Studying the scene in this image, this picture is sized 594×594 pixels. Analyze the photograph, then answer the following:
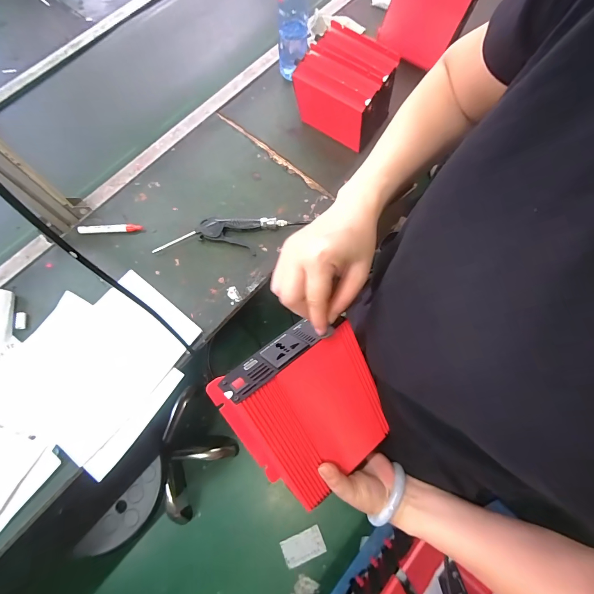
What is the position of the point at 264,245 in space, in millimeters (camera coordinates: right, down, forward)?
(-68, -107, 651)

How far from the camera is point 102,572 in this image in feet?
3.366

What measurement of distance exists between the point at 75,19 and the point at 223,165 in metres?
0.638

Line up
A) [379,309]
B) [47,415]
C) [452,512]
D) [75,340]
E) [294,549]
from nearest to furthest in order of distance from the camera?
[379,309] < [452,512] < [47,415] < [75,340] < [294,549]

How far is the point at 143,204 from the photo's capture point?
678 millimetres

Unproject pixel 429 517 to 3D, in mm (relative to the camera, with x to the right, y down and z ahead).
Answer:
(143, 237, 338)

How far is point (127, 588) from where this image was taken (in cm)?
105.9

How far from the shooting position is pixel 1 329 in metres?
0.587

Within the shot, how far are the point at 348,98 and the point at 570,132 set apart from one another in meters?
0.522

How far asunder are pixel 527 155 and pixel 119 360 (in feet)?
2.180

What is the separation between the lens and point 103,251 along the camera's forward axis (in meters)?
0.644

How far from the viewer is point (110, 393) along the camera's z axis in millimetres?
577

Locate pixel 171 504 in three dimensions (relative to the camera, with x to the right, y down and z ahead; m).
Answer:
(-0.435, 0.719, 1.085)

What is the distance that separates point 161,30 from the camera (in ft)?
2.833

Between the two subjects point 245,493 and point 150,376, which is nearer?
point 150,376

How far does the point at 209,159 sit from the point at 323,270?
22.64 inches

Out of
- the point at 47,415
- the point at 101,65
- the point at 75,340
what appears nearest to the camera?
the point at 47,415

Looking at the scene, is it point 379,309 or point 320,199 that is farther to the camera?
point 320,199

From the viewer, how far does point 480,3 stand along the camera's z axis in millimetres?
622

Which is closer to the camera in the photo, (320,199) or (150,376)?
(150,376)

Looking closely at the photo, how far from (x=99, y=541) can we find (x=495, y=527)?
32.21 inches

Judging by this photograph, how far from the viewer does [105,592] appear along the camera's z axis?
3.435ft

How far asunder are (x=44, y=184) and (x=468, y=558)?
808 mm
